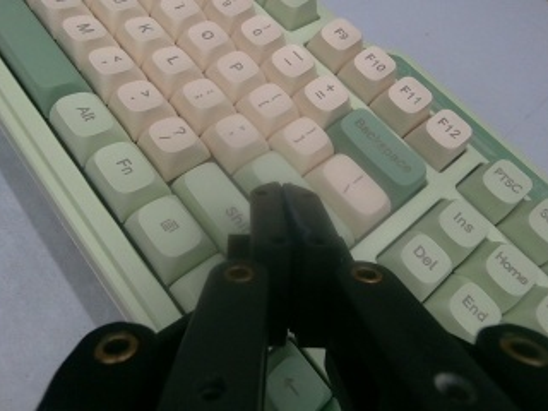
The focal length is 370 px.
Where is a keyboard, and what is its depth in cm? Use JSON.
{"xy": [170, 103], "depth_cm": 13.1}
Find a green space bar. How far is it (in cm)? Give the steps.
Pixel: (38, 64)
Opposite edges: (6, 60), (46, 31)
Apparent span = √((46 − 6)² + (60 − 31)²) = 49 px
Actual span ≈ 1.7 cm
Depth = focal length × actual span / apparent span = 370 × 1.7 / 49 = 12.8 cm
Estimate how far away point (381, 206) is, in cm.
11.9
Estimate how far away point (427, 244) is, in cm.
11.5
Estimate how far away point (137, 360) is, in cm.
5.7
